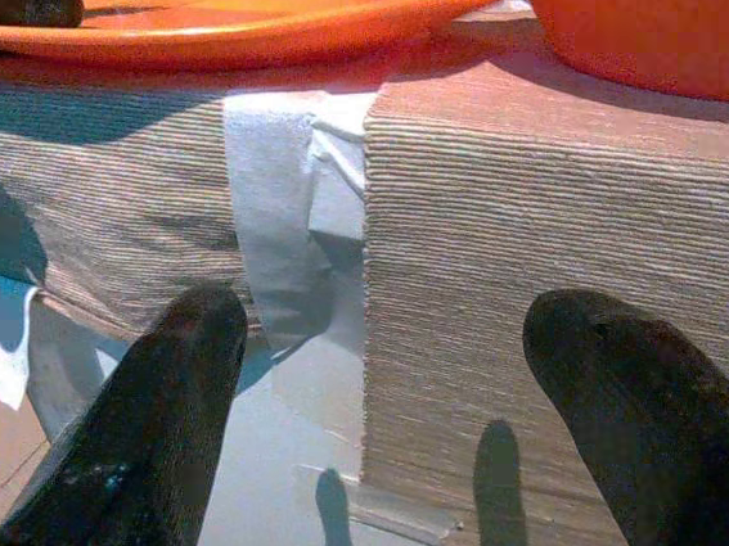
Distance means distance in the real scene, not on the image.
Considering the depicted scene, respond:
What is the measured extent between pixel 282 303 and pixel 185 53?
0.259ft

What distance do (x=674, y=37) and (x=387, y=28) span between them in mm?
76

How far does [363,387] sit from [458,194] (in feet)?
0.27

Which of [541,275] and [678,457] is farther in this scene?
[541,275]

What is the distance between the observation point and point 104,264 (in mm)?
160

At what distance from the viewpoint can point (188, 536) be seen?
0.227 feet

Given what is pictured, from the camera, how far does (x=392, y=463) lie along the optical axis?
0.20 m

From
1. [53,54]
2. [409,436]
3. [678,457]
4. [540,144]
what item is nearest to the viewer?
[678,457]

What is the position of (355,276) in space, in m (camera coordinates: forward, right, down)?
(0.151, -0.003, 0.001)

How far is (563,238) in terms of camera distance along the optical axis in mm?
119

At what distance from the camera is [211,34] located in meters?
0.12

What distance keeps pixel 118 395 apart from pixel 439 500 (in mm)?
167

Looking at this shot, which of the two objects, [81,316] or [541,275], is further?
[81,316]

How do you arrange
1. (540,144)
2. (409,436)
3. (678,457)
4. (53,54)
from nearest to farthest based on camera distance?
(678,457) → (540,144) → (53,54) → (409,436)

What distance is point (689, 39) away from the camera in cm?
13.9

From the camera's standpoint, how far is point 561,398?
0.311 ft

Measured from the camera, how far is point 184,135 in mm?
132

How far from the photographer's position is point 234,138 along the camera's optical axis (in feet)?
0.42

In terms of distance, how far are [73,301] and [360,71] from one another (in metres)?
0.13

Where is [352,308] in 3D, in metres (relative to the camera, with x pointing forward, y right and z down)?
(0.165, -0.004, 0.011)

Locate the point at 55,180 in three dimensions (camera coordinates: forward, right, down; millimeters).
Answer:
(149, -91, -27)

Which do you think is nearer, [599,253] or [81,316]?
[599,253]

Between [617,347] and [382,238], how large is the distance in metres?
0.07
